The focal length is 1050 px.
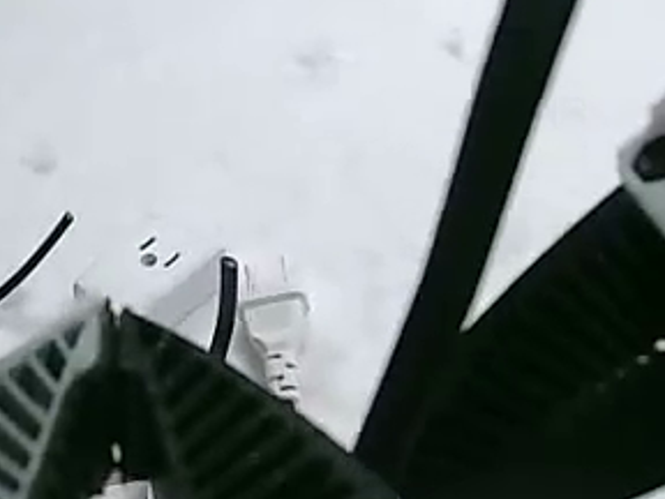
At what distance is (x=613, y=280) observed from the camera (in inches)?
4.39

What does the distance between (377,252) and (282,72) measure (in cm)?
9.7

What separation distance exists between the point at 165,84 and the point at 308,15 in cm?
6.9

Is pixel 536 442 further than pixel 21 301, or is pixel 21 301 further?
pixel 21 301

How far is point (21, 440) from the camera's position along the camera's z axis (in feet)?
0.347

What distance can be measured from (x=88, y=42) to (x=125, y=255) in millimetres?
123

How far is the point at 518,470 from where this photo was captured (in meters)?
0.115

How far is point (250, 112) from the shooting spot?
395 mm

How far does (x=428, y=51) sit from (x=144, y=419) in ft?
1.035

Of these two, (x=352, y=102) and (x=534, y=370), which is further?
(x=352, y=102)

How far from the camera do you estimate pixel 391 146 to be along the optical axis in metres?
0.381

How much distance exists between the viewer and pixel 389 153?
37.8 cm

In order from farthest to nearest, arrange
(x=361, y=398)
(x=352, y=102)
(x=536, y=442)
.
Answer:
1. (x=352, y=102)
2. (x=361, y=398)
3. (x=536, y=442)

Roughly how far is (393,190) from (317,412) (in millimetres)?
90

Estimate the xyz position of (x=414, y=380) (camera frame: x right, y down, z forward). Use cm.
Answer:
(0.9, 1.4, 12.2)

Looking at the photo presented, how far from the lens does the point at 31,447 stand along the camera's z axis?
0.347 ft

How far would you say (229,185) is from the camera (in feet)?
1.213

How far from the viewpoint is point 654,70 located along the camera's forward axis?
0.403 metres

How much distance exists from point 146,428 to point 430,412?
0.031m

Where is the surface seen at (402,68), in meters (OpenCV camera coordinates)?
(0.027, -0.069, 0.408)

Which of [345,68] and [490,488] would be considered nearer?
[490,488]

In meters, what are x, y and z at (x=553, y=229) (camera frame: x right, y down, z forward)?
(0.069, -0.007, 0.353)

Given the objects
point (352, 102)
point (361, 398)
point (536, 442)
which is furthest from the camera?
point (352, 102)
